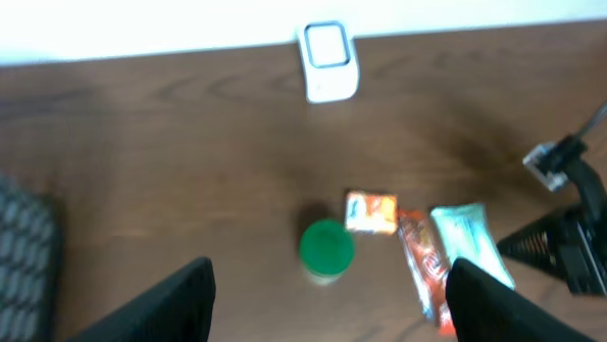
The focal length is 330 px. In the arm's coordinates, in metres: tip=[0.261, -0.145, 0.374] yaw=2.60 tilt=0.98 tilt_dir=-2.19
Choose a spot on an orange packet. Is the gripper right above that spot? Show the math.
Orange packet: at (426, 263)
Going straight down, the gripper lands at: (292, 329)
Error right in the image ≈ 0.183 m
Error up in the image ≈ 0.084 m
Image right, in the arm's axes = (cos(yaw), sin(yaw)) = (cos(2.60), sin(2.60)) = (-0.857, 0.516)
Image up, in the arm's axes = (-sin(yaw), cos(yaw)) = (-0.516, -0.857)
Move = error right · image right + error up · image up = 0.183 · (-0.857, 0.516) + 0.084 · (-0.516, -0.857) = (-0.200, 0.022) m
Target = tip + move = (0.261, -0.145) + (-0.200, 0.022) = (0.061, -0.123) m
Distance to move = √((-0.200)² + 0.022²) = 0.201 m
Lined up (within 0.02 m)? 0.201 ≥ 0.02, so no
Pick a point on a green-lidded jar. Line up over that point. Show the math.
Green-lidded jar: at (327, 241)
Going straight down, the gripper lands at: (292, 329)
Error right in the image ≈ 0.035 m
Error up in the image ≈ 0.092 m
Image right, in the arm's axes = (cos(yaw), sin(yaw)) = (cos(2.60), sin(2.60)) = (-0.857, 0.516)
Image up, in the arm's axes = (-sin(yaw), cos(yaw)) = (-0.516, -0.857)
Move = error right · image right + error up · image up = 0.035 · (-0.857, 0.516) + 0.092 · (-0.516, -0.857) = (-0.077, -0.061) m
Target = tip + move = (0.261, -0.145) + (-0.077, -0.061) = (0.184, -0.206) m
Distance to move = √((-0.077)² + (-0.061)²) = 0.098 m
Lined up before moving (within 0.02 m)? 0.098 ≥ 0.02, so no
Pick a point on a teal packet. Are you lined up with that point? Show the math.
Teal packet: at (461, 224)
Going straight down, the gripper lands at: (292, 329)
Error right in the image ≈ 0.238 m
Error up in the image ≈ 0.140 m
Image right, in the arm's axes = (cos(yaw), sin(yaw)) = (cos(2.60), sin(2.60)) = (-0.857, 0.516)
Image up, in the arm's axes = (-sin(yaw), cos(yaw)) = (-0.516, -0.857)
Move = error right · image right + error up · image up = 0.238 · (-0.857, 0.516) + 0.140 · (-0.516, -0.857) = (-0.276, 0.003) m
Target = tip + move = (0.261, -0.145) + (-0.276, 0.003) = (-0.015, -0.142) m
Distance to move = √((-0.276)² + 0.003²) = 0.276 m
Lined up (within 0.02 m)? 0.276 ≥ 0.02, so no
